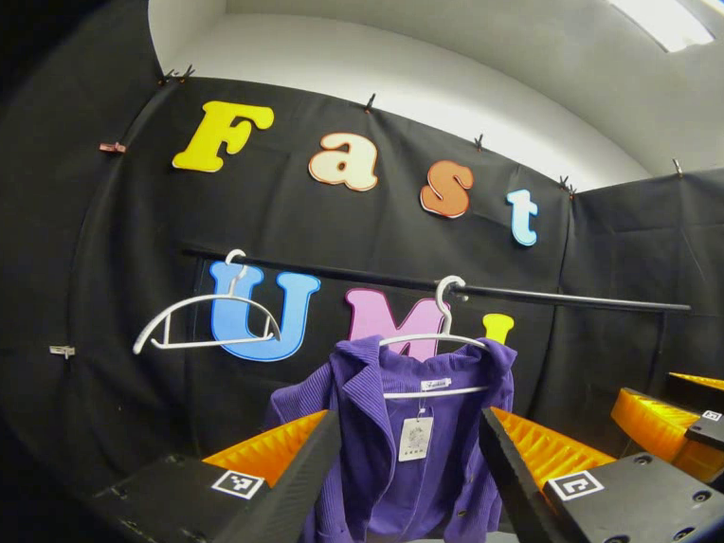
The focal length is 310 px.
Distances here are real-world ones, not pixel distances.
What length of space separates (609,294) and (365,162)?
3.408 feet

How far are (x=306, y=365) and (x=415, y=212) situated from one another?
648 millimetres

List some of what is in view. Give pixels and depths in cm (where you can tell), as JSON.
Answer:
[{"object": "black rail", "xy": [564, 299]}, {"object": "paper tag", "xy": [416, 440], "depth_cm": 38.0}, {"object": "white hanger", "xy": [430, 342]}, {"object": "black booth wall", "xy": [81, 302]}]

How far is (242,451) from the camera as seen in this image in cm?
10.5

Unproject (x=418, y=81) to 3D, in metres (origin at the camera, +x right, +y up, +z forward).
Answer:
(0.267, 1.219, 1.381)

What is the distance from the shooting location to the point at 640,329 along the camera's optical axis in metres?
0.696

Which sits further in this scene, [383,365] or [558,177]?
[558,177]

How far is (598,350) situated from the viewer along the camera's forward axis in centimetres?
83.1

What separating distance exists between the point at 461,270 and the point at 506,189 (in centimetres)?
45.1

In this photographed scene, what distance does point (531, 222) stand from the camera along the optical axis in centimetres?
108.6

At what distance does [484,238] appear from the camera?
1015mm

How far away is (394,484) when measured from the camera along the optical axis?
0.361 m

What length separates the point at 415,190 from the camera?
98.6 cm

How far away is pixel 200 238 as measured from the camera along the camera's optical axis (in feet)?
2.628

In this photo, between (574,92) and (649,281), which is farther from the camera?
(574,92)

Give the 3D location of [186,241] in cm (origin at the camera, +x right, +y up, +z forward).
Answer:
(-52.7, 9.8, 79.0)

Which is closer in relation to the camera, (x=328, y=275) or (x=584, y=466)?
(x=584, y=466)

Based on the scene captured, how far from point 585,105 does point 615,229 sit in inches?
65.03
